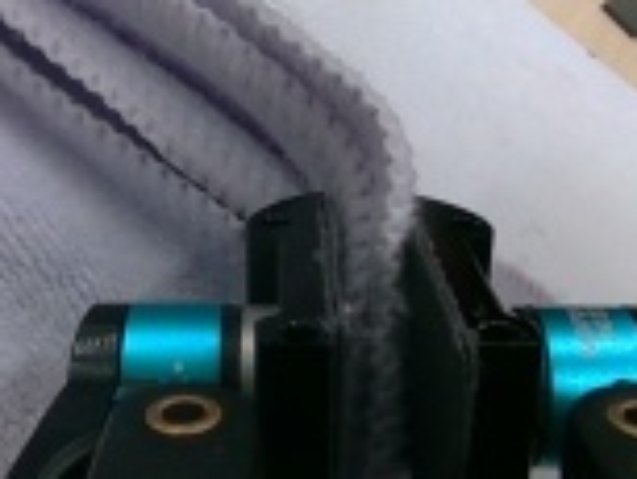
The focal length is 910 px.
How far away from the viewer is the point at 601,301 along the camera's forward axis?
249 millimetres

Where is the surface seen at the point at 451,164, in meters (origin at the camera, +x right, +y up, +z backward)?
(0.037, 0.021, -0.257)

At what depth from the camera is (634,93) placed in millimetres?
323

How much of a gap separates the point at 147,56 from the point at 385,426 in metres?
0.061

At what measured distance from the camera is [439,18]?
0.980 feet

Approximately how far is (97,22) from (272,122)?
0.028 metres

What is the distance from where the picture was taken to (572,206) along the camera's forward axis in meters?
0.269

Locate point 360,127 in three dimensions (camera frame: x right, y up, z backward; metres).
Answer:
(0.005, 0.015, -0.120)

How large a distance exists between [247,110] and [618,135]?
213mm

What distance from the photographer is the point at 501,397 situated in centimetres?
7.7

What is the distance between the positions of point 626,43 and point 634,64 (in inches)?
0.60

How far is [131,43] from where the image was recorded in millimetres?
122

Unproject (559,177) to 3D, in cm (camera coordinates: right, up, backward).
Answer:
(7.2, 1.9, -27.4)

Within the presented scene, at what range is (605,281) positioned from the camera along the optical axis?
0.836ft

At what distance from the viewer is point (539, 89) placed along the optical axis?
299 mm

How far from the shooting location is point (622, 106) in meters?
0.315

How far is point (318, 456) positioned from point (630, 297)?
0.198 meters
